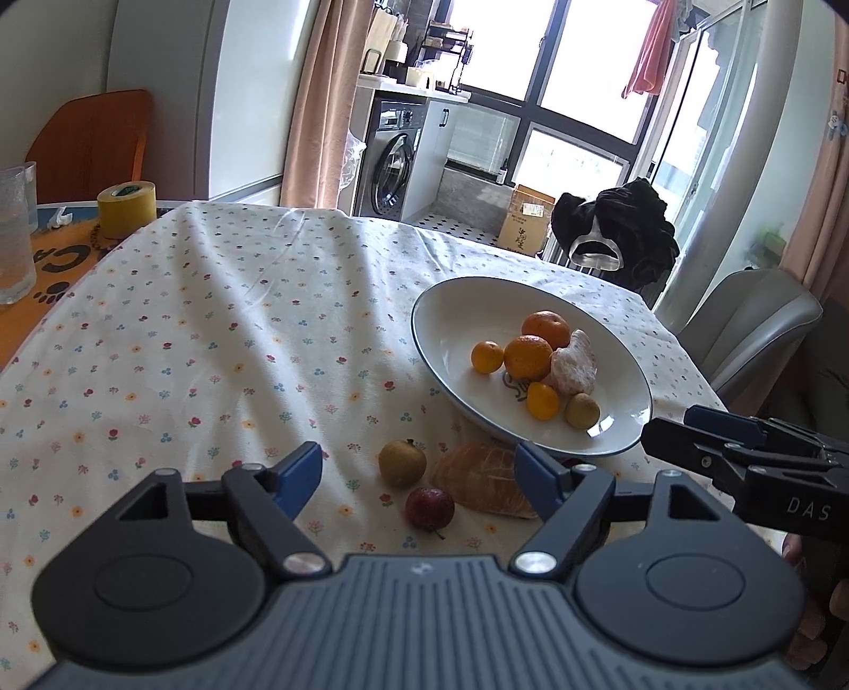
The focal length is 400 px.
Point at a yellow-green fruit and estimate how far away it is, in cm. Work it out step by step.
Pixel: (402, 463)
Edge pixels: (379, 465), (426, 462)
Apparent size = √((426 − 379)² + (465 − 462)²) = 47 px
Actual size ≈ 2.7 cm
Distance = focal length × actual size ÷ apparent size = 400 × 2.7 ÷ 47 = 23.0 cm
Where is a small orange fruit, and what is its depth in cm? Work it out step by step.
Pixel: (526, 353)
Edge pixels: (504, 355), (549, 359)
Apparent size = √((549 − 504)² + (359 − 355)²) = 45 px
Actual size ≈ 3.5 cm
Distance = focal length × actual size ÷ apparent size = 400 × 3.5 ÷ 45 = 31.1 cm
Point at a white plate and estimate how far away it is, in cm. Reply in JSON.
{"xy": [461, 312], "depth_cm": 34.0}
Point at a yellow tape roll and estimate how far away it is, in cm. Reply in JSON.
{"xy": [125, 207], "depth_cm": 34.4}
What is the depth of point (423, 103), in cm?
179.3
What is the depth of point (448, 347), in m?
0.314
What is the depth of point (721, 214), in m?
0.962
